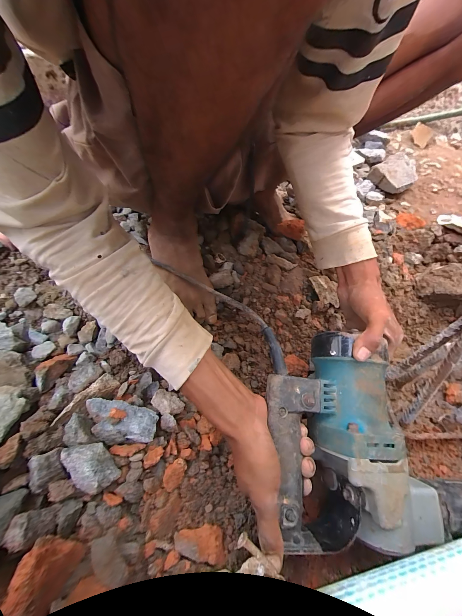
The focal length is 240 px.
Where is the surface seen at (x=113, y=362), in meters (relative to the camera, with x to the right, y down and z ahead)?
(-0.169, 0.078, 0.341)

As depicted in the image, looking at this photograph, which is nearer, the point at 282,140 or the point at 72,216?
the point at 72,216

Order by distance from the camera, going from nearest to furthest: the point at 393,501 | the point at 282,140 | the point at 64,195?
the point at 64,195
the point at 393,501
the point at 282,140

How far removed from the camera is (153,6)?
12.0cm

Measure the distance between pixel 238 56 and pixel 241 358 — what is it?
391 millimetres

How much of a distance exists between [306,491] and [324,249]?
311mm

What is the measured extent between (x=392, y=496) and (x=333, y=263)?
27.7 centimetres

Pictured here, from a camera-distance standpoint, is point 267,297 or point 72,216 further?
point 267,297

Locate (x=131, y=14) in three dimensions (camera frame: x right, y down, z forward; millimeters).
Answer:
(-54, -160, 130)

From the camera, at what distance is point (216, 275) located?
457 millimetres

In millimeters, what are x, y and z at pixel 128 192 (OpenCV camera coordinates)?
(-143, -160, 330)

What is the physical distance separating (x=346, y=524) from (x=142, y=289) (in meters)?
0.335

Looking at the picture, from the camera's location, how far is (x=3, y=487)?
0.855 ft

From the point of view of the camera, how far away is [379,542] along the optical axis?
249mm

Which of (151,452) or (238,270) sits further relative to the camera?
(238,270)

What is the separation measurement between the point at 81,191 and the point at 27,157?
1.84 inches

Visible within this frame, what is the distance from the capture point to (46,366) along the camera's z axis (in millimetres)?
316

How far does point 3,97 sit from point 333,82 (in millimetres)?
283

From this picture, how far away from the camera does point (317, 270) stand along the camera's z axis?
0.517 m

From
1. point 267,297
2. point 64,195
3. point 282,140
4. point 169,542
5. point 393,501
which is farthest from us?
point 267,297

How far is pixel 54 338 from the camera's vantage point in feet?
1.169

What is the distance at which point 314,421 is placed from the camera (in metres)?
0.297

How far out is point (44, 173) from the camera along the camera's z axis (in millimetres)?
191
